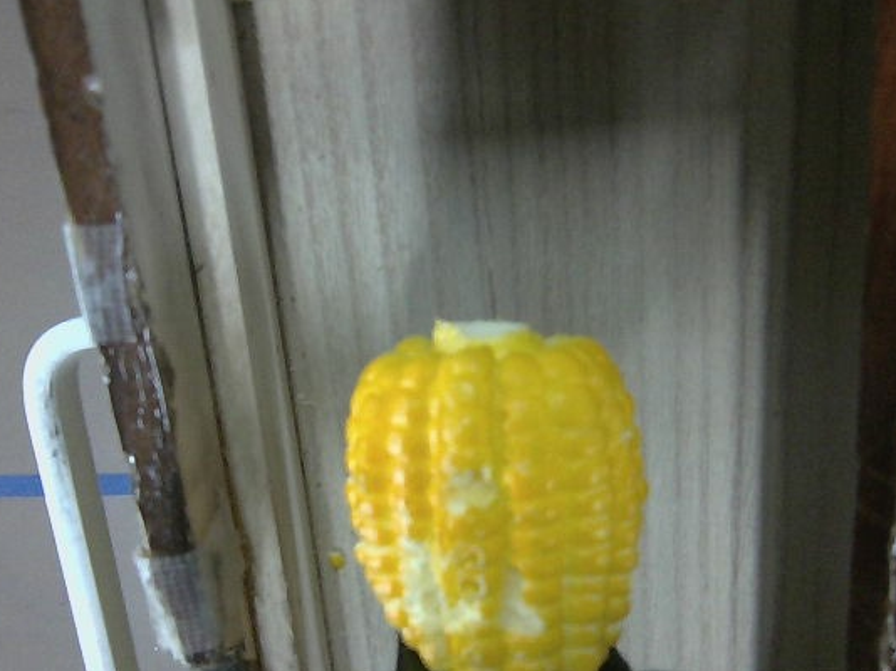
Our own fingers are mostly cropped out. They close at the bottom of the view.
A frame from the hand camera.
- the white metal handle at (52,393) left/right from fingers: left 10cm
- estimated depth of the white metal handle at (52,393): 17cm
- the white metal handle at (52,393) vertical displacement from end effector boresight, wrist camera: up 5cm
